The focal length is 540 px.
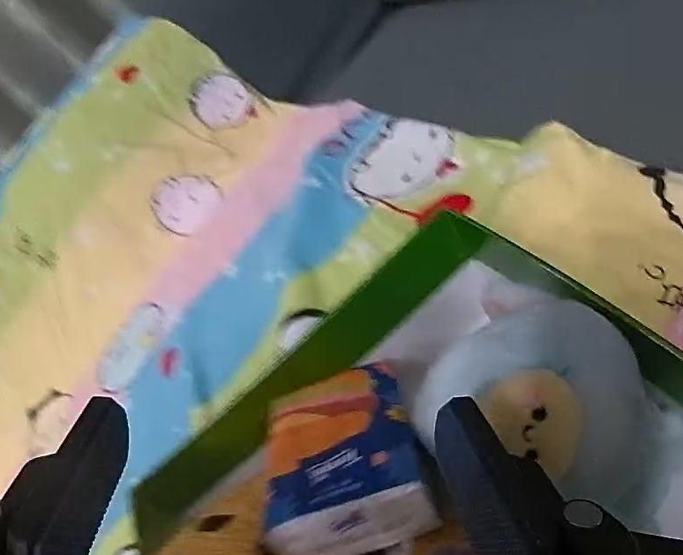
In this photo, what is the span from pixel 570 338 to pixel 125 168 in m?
0.531

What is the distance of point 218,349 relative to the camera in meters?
0.396

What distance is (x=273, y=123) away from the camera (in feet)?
1.953

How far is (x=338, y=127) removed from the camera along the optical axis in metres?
0.492

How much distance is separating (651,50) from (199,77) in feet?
1.534

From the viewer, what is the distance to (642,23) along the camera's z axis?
1.114ft

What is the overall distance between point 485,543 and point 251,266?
0.372 meters

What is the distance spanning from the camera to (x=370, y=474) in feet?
0.505

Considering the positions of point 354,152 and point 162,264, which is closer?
point 354,152

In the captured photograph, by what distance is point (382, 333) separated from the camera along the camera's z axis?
9.77 inches

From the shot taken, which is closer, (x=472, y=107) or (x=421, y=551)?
(x=421, y=551)

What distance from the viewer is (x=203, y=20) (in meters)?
0.584

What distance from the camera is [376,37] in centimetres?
62.6

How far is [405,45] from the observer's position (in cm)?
56.0

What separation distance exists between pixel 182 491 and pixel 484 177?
0.841 ft

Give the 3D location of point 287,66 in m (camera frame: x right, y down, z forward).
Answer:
(-0.062, -0.255, 0.624)

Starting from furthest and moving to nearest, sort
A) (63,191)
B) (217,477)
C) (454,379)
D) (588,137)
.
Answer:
(63,191) > (588,137) > (217,477) > (454,379)

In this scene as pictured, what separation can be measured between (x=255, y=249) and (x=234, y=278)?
3.0cm

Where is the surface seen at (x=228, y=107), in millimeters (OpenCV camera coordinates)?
(-126, -193, 588)

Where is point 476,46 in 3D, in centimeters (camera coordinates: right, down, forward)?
(13.0, -21.3, 46.7)

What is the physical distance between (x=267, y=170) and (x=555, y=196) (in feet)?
1.077

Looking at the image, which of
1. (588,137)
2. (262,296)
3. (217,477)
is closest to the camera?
(217,477)

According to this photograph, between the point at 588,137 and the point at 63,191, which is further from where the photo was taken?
the point at 63,191
